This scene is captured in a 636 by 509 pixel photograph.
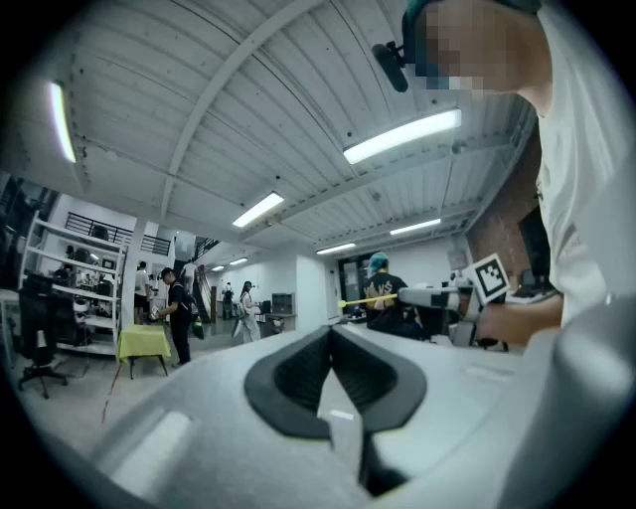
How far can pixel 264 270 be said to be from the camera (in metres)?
4.893

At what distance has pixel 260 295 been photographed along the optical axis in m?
4.768

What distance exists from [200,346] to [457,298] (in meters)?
4.478

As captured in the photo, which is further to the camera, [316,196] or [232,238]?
[232,238]

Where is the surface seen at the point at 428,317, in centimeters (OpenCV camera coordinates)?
(21.7, 13.2, 25.5)

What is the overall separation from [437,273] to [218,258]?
7.851m

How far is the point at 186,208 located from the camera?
96.98 inches

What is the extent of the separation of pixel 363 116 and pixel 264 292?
16.496 feet

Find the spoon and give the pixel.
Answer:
(368, 299)

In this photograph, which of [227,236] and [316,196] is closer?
[316,196]

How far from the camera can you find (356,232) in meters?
4.401

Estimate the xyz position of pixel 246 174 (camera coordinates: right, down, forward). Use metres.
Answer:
(-1.161, -1.214, 2.006)

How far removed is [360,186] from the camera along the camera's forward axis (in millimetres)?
2219

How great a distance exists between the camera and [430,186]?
246.5 cm

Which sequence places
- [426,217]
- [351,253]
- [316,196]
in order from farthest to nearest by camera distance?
[351,253], [426,217], [316,196]

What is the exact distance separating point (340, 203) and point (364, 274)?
3029 mm

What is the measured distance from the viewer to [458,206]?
116.07 inches

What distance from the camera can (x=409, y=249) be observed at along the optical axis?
481.8 centimetres
